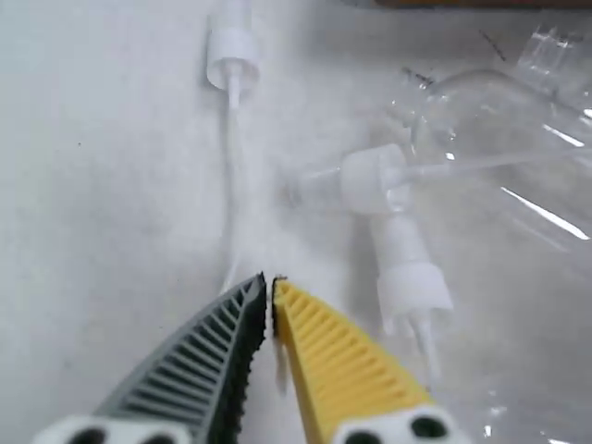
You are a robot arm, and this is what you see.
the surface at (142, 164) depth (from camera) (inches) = 7.6
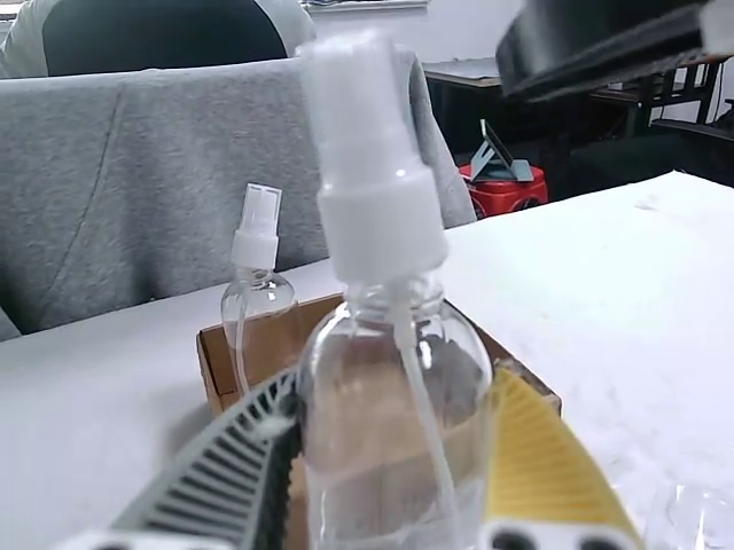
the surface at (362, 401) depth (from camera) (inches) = 4.1
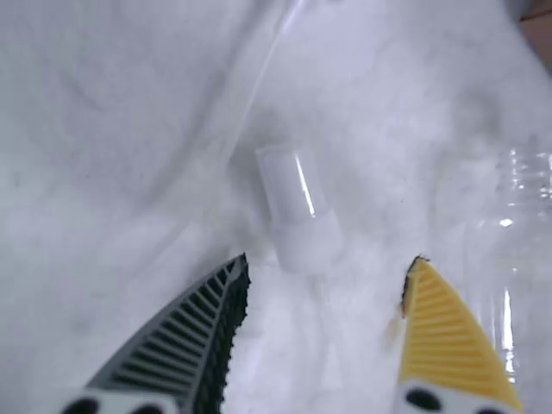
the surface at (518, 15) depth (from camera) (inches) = 5.4
